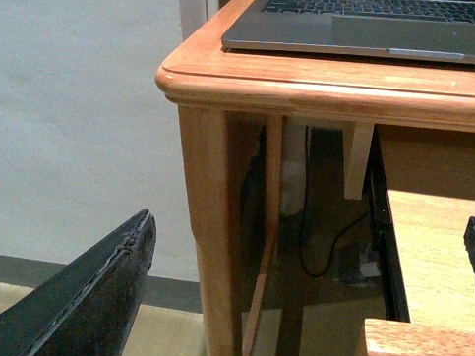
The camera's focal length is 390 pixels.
How much does the wrist need to advance for the fingertips to be even with the laptop near x=443, y=5?
Options: 3.9 inches | 15.3 inches | 30.2 inches | 7.7 inches
Answer: 15.3 inches
Camera view: the laptop near x=443, y=5 left or right of the gripper?
Options: left | right
Answer: right
